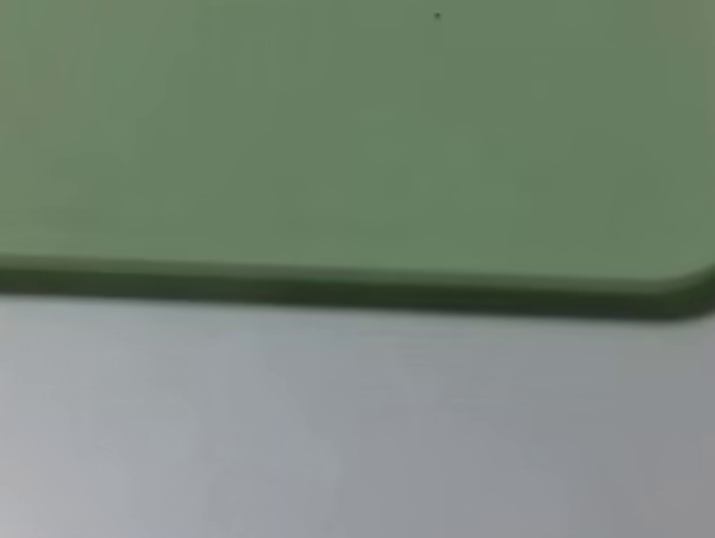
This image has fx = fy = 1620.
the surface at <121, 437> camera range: 373 mm
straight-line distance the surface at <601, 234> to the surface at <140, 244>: 112 mm
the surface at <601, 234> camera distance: 396 mm
